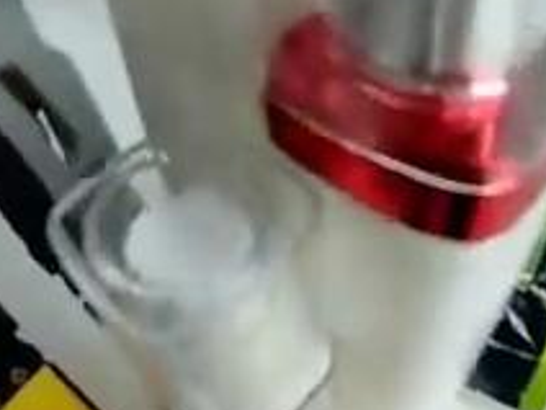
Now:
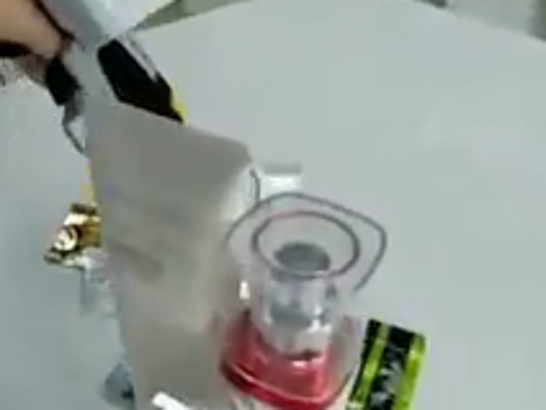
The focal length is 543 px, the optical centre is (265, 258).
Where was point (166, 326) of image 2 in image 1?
[181, 52]
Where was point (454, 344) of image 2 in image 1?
out of view
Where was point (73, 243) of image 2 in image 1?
hidden
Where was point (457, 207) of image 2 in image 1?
out of view
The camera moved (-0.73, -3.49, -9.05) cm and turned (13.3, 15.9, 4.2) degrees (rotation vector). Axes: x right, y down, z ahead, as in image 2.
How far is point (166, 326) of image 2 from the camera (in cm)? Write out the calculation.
Match in image 1: (181, 52)
Lens distortion: too large to triangulate
Depth by eye ≈ 17.5 cm
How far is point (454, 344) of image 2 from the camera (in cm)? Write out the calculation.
Match in image 1: out of view, so can't triangulate
Depth by eye ≈ 32.5 cm
